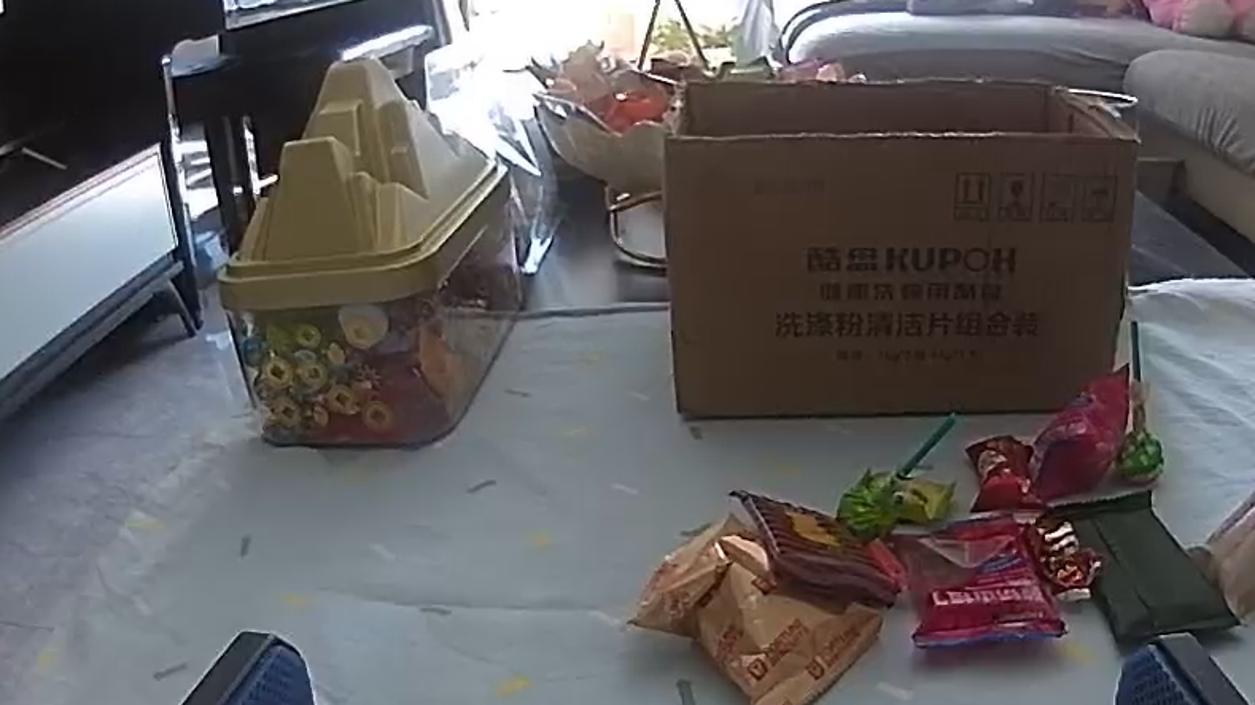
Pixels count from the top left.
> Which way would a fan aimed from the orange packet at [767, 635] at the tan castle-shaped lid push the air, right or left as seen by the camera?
left
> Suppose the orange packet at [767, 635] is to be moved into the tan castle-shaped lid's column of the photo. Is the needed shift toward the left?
yes
